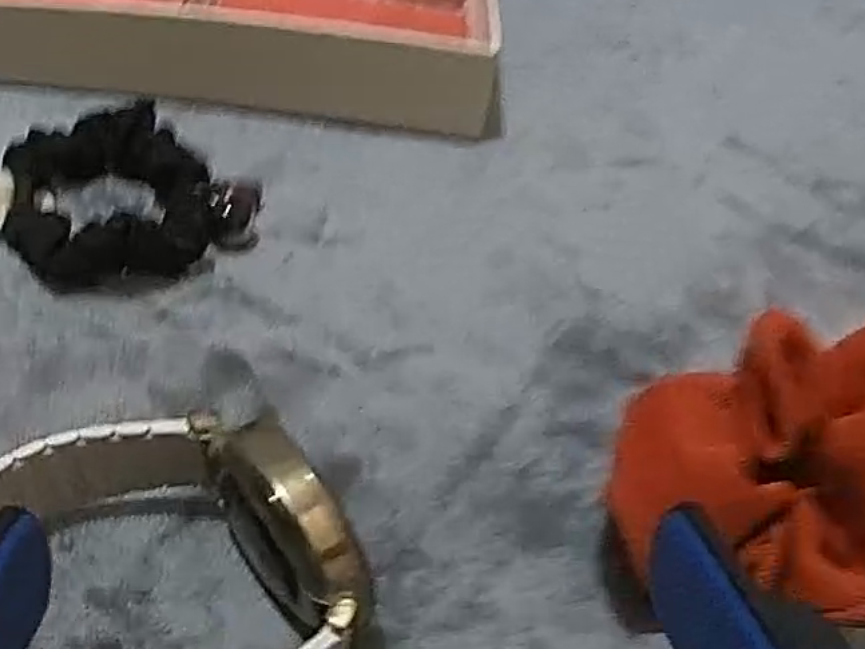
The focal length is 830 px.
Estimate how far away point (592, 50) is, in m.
0.34
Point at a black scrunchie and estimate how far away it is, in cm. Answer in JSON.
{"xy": [205, 213], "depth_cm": 21.6}
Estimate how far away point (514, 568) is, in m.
0.16
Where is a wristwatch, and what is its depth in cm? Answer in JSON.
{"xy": [286, 521], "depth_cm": 12.9}
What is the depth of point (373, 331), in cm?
20.2
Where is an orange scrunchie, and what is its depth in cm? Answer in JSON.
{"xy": [836, 467], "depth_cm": 12.2}
